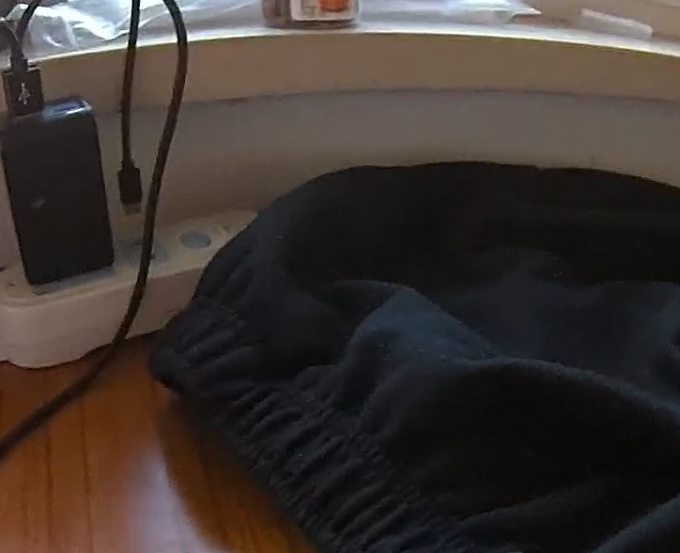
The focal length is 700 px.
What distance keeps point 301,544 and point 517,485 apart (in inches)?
2.53

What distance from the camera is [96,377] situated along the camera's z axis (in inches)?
10.34

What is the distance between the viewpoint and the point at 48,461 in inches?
8.66

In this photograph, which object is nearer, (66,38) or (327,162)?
(66,38)

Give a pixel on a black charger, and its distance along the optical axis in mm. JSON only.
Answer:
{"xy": [54, 202], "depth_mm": 258}

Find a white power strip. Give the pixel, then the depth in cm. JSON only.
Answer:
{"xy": [92, 313], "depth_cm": 27.0}

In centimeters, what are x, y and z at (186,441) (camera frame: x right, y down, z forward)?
(-5.3, 5.6, 23.1)

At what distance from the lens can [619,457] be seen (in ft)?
0.567

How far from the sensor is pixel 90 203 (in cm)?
26.6

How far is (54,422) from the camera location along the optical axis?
23.9cm

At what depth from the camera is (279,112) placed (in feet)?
1.096

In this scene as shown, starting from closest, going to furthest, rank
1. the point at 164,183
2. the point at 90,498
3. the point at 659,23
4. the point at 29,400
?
the point at 90,498, the point at 29,400, the point at 164,183, the point at 659,23

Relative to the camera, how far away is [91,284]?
0.271 meters

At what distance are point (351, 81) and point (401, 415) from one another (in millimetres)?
186

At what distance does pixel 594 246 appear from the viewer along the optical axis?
13.16 inches

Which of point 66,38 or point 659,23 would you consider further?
point 659,23

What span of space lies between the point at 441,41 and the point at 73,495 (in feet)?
0.820

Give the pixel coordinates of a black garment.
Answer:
(647, 370)

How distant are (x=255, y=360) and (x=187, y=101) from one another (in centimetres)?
14.7

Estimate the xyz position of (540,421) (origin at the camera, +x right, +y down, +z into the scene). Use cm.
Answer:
(5.3, 3.7, 17.5)
